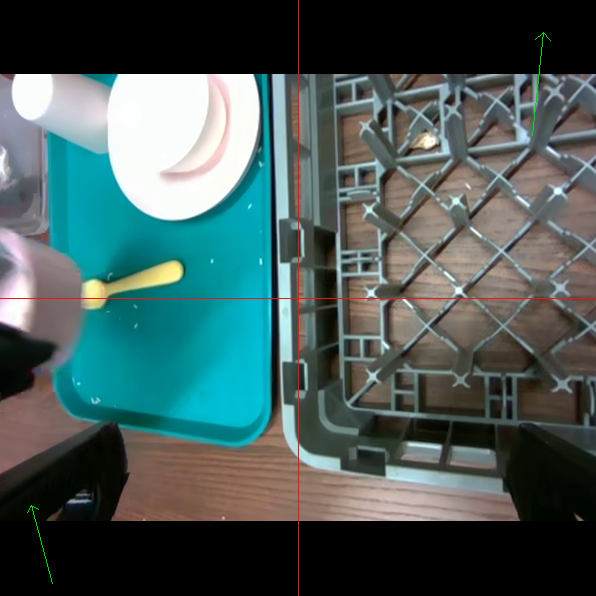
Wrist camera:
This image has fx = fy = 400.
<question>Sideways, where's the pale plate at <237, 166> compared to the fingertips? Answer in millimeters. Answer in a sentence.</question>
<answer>The left/right gap between the gripper fingers and the pale plate at <237, 166> measures 75 mm to the left.</answer>
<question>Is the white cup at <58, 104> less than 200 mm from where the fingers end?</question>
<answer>nope</answer>
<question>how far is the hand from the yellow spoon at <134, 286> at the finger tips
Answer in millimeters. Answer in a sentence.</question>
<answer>The Euclidean distance from the gripper fingertips to the yellow spoon at <134, 286> is 397 mm.</answer>
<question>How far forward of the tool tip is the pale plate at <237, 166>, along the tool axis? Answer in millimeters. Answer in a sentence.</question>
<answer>Along the tool axis, the pale plate at <237, 166> sits beyond the tool tip by 319 mm.</answer>
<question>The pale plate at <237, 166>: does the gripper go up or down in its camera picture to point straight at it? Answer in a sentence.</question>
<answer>In image space, the end effector points at the pale plate at <237, 166> after moving up.</answer>
